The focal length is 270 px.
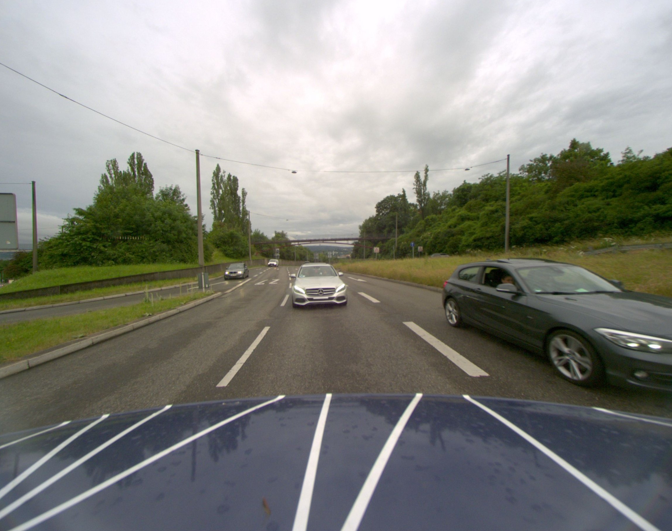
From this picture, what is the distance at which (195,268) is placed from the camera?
23.3m

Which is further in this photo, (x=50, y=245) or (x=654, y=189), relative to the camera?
(x=50, y=245)

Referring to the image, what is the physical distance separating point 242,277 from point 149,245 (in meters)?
9.96

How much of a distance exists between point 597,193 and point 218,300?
3300cm

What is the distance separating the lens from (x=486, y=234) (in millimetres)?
34866

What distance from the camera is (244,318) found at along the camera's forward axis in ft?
26.7

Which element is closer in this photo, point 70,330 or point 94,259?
point 70,330

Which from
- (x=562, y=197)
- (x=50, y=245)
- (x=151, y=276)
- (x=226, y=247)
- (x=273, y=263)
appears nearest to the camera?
(x=151, y=276)

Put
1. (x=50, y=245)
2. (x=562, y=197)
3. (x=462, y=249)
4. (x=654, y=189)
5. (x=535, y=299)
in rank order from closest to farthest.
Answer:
(x=535, y=299)
(x=654, y=189)
(x=50, y=245)
(x=562, y=197)
(x=462, y=249)

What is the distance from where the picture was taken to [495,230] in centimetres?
3392

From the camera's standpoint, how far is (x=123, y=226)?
24.9 metres

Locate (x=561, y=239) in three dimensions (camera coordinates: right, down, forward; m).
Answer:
(20.60, -2.38, 24.87)

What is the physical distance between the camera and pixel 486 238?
3523 centimetres

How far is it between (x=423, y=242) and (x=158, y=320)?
49502 mm

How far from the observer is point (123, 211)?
26.3m

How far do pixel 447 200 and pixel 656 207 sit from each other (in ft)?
192

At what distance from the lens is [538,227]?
86.4 ft

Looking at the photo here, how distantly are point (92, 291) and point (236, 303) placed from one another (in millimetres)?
12297

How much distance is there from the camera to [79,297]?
15.0m

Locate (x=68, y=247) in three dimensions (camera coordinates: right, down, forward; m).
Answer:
(-22.59, -1.52, 21.99)

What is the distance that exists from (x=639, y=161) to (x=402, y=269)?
27021 mm

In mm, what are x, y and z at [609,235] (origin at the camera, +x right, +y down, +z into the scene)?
(21525, -2396, 21502)

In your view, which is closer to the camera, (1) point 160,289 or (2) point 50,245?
(1) point 160,289
